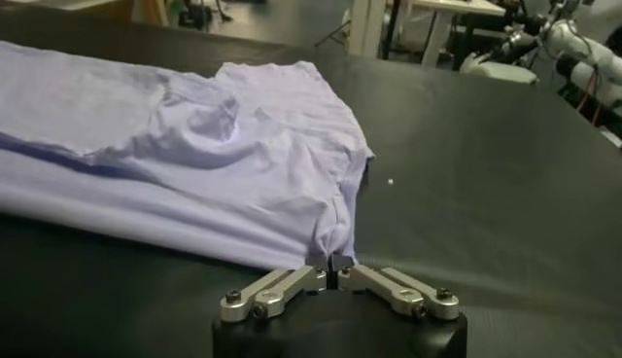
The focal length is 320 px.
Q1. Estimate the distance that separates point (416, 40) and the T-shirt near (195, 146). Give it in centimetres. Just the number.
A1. 364.6

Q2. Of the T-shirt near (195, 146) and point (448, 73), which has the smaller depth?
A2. T-shirt near (195, 146)

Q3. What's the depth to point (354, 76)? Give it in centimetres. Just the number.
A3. 52.4

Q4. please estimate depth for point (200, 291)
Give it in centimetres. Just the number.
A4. 21.3

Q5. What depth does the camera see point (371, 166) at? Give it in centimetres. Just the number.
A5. 33.7

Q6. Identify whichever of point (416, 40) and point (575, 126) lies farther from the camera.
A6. point (416, 40)

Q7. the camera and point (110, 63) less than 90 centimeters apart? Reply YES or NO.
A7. YES

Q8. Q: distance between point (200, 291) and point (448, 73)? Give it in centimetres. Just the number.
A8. 55.2

